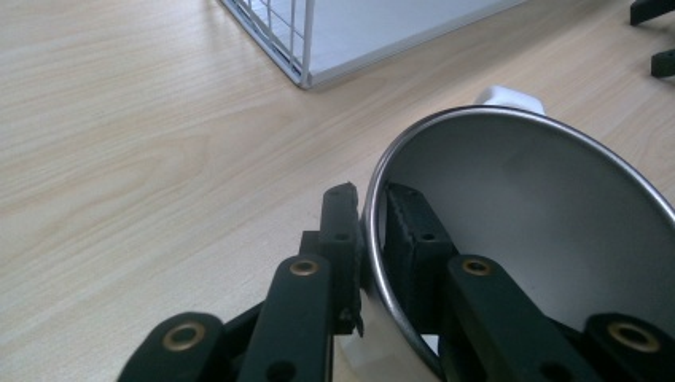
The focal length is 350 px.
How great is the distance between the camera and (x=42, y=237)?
0.17m

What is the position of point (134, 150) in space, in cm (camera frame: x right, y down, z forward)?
(-11.6, -2.3, 19.6)

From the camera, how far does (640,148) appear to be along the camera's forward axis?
0.26 m

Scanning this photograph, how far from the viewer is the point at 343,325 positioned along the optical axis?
0.265 feet

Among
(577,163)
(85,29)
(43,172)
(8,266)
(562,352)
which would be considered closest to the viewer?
(562,352)

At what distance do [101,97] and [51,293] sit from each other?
0.12 meters

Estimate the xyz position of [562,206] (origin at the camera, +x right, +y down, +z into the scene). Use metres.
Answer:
(0.096, 0.006, 0.147)

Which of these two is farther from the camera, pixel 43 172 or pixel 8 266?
pixel 43 172

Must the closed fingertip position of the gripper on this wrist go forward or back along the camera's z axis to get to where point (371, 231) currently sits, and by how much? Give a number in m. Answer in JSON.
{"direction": "back", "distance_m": 0.025}

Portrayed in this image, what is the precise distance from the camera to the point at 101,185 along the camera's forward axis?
18.2cm

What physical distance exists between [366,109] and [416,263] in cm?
17.6

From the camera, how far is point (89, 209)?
175mm

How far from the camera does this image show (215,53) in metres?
0.24

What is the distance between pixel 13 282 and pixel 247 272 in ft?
0.34

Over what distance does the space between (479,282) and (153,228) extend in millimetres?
163

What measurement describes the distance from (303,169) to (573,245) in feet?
0.46

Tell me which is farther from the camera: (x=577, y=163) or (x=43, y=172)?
(x=43, y=172)

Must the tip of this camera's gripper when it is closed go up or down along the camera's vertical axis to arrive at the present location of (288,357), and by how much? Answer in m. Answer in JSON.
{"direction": "down", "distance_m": 0.017}

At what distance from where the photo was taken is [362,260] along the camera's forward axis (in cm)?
8.7

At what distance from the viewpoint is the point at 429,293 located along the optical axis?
0.263 feet

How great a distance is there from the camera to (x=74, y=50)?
0.745ft

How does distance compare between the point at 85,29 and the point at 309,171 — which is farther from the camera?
the point at 85,29

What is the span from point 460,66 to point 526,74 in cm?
5.8

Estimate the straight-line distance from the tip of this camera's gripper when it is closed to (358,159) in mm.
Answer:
106

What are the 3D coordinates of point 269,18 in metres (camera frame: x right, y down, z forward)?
(-0.047, -0.120, 0.239)

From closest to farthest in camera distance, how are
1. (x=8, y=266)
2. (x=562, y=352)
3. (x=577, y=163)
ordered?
(x=562, y=352), (x=577, y=163), (x=8, y=266)

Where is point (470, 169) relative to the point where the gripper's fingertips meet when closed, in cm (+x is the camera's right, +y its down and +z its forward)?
(5.0, -1.7, 4.2)
